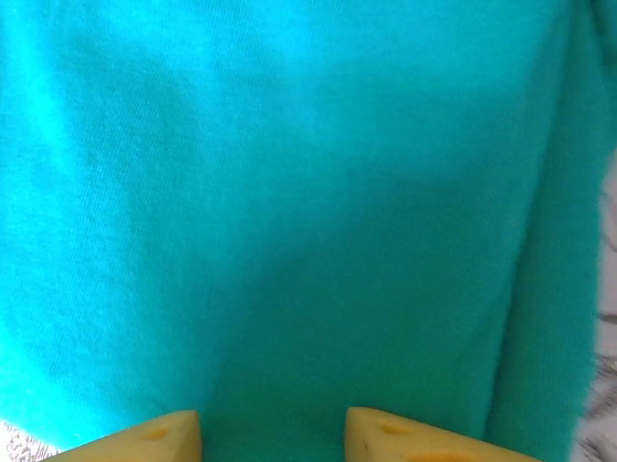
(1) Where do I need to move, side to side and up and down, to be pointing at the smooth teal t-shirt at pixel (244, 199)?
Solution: left: 0.7 centimeters and up: 4.0 centimeters
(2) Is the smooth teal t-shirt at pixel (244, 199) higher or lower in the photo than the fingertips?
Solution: higher
